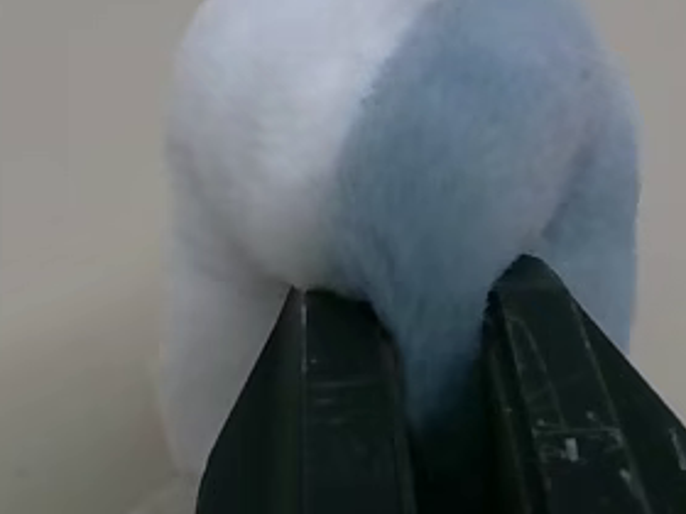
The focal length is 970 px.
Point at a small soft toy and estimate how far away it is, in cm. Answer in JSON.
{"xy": [400, 108], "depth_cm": 7.7}
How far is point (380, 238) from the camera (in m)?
0.07
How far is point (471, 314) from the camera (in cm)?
7.6
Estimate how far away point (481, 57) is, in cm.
8.1
